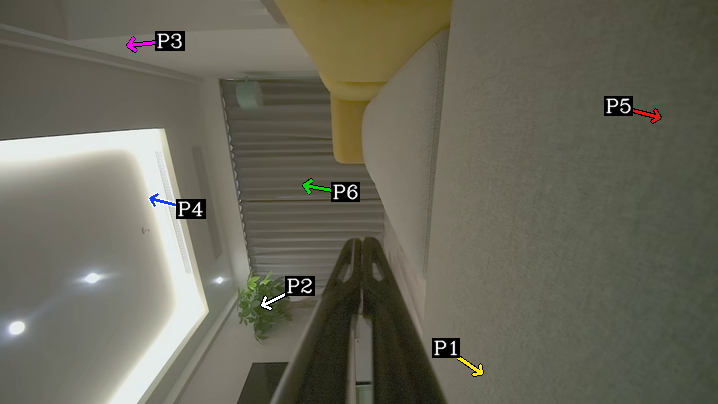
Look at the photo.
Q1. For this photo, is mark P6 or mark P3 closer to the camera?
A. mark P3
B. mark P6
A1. A.

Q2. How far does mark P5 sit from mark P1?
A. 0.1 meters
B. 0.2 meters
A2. B.

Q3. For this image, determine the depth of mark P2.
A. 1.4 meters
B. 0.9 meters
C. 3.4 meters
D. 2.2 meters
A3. C.

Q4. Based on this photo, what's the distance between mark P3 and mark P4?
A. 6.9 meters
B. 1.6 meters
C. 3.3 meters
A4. B.

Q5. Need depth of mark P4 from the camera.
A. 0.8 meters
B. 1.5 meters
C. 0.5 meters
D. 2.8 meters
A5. D.

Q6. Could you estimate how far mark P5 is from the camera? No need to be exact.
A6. 0.1 meters.

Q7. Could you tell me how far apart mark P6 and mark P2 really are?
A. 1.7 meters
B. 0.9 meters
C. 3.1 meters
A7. A.

